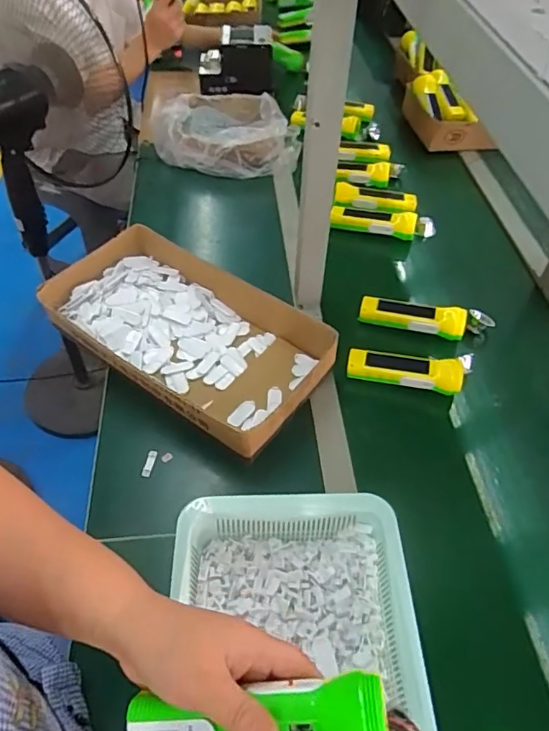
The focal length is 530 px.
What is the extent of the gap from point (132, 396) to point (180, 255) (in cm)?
26.4

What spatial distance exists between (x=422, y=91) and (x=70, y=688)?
55.37 inches

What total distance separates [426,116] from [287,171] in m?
0.385

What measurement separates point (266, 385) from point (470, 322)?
0.370 m

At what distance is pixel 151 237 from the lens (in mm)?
902

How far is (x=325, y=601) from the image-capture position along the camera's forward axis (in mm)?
571

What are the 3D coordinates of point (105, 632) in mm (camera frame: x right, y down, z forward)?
(-111, 176, 347)

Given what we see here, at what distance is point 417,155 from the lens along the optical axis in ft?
4.499

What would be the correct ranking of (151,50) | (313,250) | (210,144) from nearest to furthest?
(313,250) → (210,144) → (151,50)

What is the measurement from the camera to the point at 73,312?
0.840 metres

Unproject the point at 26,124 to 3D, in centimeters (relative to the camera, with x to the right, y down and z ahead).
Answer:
(-51.2, -49.7, 108.8)

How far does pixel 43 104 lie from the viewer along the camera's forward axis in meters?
1.066

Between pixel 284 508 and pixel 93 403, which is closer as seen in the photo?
pixel 284 508

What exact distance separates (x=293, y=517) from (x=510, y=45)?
46.5cm

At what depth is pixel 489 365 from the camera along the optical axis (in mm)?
1199

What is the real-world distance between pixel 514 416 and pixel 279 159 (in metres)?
0.775

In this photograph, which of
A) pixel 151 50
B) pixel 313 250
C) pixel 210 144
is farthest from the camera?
pixel 151 50

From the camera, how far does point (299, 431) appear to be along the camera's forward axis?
780mm

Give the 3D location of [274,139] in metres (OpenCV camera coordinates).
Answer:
(0.001, -0.508, 1.186)

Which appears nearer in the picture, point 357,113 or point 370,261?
point 370,261

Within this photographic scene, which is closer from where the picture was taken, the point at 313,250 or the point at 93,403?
the point at 313,250

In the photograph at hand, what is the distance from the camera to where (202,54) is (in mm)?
1428

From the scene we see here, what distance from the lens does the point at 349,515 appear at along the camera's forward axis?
0.597 m
